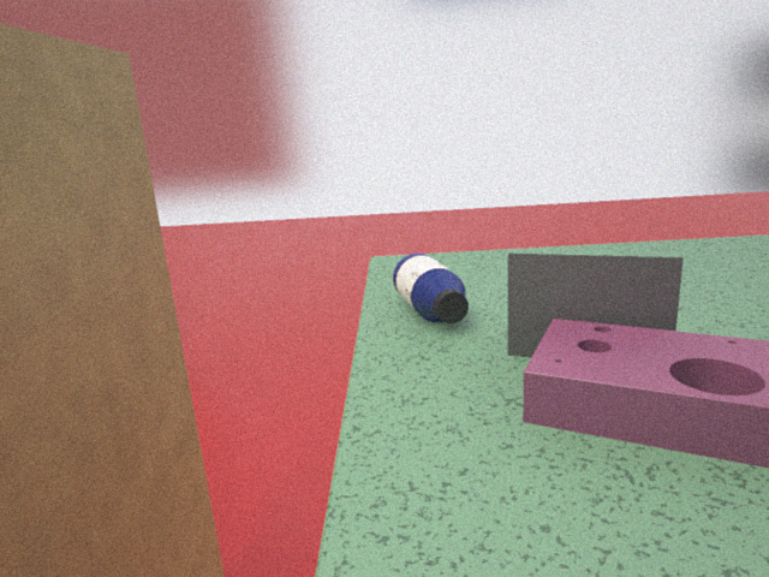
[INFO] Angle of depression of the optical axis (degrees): 17
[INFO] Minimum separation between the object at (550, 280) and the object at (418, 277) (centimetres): 4
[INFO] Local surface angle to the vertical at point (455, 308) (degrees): 0
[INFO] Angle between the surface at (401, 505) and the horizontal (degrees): 0
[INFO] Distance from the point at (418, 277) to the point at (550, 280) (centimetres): 14
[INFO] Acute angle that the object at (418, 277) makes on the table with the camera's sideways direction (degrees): 76
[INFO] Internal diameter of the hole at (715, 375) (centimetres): 5
